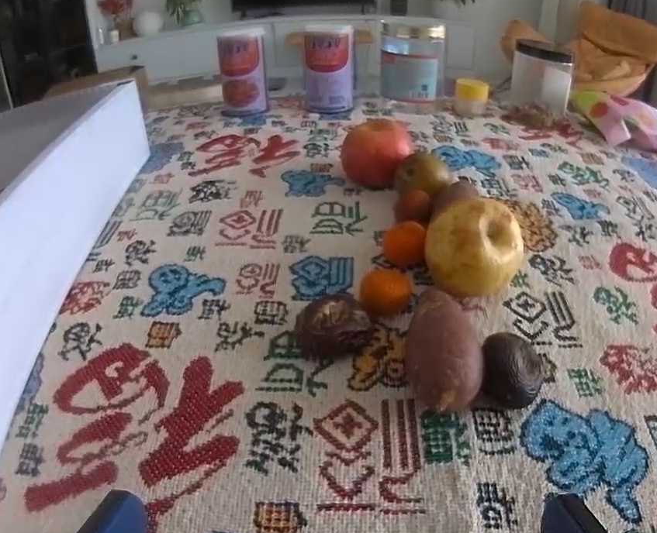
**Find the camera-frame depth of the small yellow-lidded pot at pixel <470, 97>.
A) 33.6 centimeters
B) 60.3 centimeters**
B)

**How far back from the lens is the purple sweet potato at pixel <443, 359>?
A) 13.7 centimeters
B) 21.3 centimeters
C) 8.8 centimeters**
B)

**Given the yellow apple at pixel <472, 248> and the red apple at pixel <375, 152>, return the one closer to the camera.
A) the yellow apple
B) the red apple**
A)

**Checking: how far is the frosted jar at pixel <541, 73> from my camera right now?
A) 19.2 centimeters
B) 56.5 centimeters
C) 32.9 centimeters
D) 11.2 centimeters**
B)

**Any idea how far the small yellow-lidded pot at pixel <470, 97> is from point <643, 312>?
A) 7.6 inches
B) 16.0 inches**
B)

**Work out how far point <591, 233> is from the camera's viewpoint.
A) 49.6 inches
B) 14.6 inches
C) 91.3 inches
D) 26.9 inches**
B)

